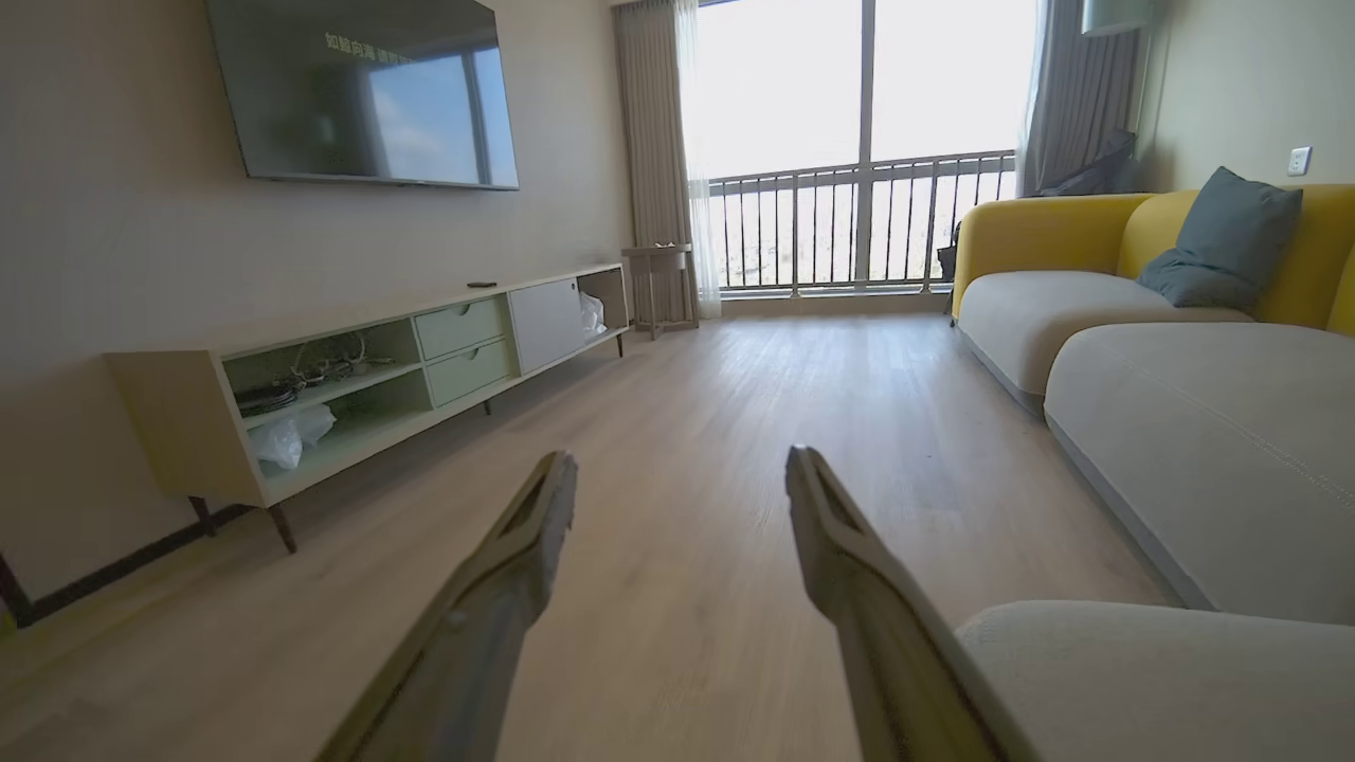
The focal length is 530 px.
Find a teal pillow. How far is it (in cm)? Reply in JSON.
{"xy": [1211, 273], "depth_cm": 132.4}
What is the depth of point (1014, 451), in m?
1.423
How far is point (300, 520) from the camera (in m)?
1.403
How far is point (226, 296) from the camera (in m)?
1.370
